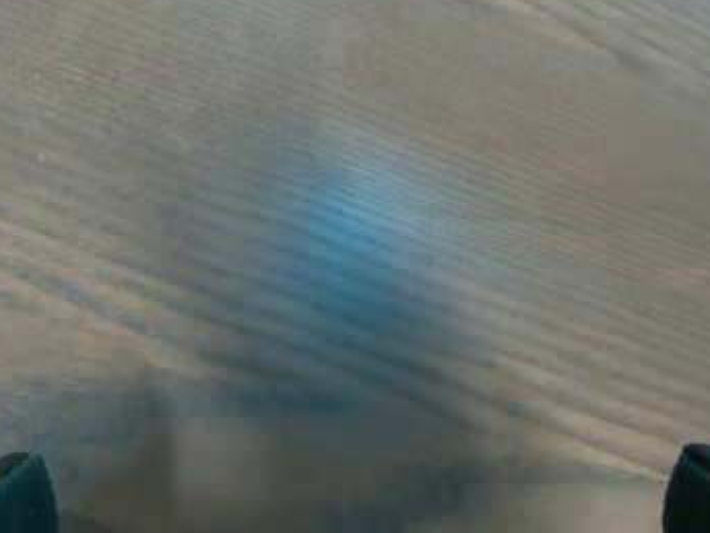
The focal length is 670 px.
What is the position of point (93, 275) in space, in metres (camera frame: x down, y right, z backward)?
(0.002, -0.072, -0.185)

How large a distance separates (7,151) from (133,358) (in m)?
0.072

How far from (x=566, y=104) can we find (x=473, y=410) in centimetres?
14.0

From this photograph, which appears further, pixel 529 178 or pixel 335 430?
pixel 529 178

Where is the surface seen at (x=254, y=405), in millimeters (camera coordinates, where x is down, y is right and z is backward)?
(38, -27, -184)

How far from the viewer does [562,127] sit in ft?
0.878

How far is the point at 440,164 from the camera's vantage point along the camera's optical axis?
0.240m

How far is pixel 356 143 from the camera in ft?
0.761

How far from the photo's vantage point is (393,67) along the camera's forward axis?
0.253 metres

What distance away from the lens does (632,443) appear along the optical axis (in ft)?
0.708

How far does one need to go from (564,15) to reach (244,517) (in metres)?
0.250

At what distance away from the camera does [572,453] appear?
208mm

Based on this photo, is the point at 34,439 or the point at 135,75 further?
the point at 135,75

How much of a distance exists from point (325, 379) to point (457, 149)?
0.335 feet

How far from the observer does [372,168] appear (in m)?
0.230

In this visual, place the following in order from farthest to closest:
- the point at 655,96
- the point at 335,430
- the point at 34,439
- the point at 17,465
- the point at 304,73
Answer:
the point at 655,96
the point at 304,73
the point at 335,430
the point at 34,439
the point at 17,465

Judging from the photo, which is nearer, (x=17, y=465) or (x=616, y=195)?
(x=17, y=465)

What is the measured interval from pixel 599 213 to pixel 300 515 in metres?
0.157

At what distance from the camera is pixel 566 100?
0.903ft

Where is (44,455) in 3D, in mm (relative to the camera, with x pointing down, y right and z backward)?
(46, -76, -163)

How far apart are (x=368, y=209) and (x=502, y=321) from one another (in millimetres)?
57

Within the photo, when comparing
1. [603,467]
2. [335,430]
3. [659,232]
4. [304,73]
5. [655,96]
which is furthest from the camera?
[655,96]

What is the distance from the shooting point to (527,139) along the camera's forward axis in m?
0.258
